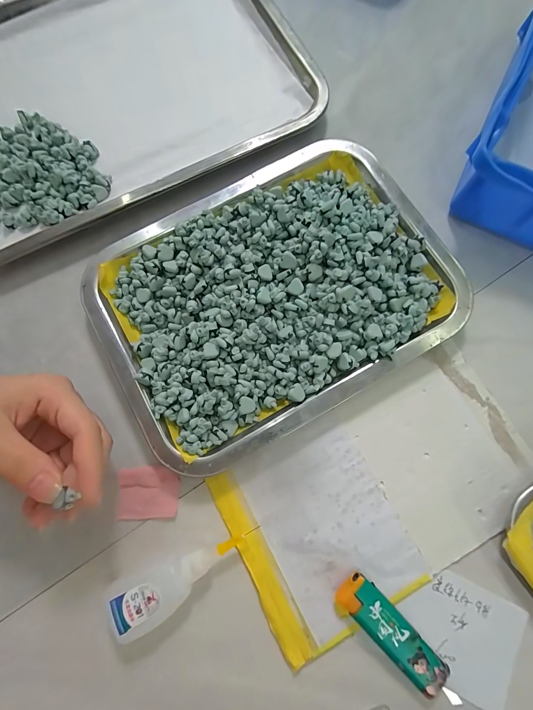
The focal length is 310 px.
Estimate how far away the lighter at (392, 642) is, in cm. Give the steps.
Endpoints: (341, 583), (445, 682)
Physical size ≈ 9.0 cm
Size in the image = √((445 - 341)² + (682 - 583)²) = 144 px
Depth = focal length · physical size / size in the image = 310 · 9.0 / 144 = 19.4 cm
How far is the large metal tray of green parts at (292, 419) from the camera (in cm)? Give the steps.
Endpoints: (118, 383), (431, 226)
Physical size ≈ 26.4 cm
Size in the image = √((431 - 118)² + (383 - 226)²) = 350 px
Depth = focal length · physical size / size in the image = 310 · 26.4 / 350 = 23.4 cm
